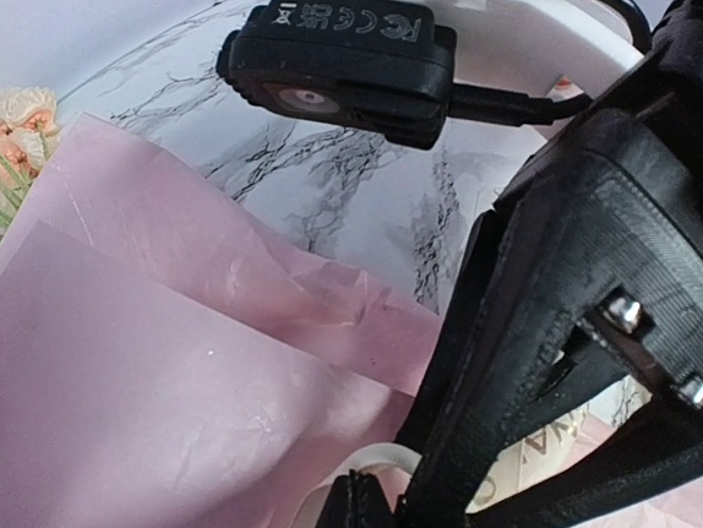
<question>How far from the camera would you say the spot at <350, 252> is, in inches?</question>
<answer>7.7 in</answer>
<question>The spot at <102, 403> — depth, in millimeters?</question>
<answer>107 mm</answer>
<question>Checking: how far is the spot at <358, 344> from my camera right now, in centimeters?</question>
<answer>15.3 cm</answer>
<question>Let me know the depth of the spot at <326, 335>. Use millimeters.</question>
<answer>153 mm</answer>
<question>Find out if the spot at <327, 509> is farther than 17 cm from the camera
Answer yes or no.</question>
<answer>no</answer>
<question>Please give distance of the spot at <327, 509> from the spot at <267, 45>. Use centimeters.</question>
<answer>9.7 cm</answer>
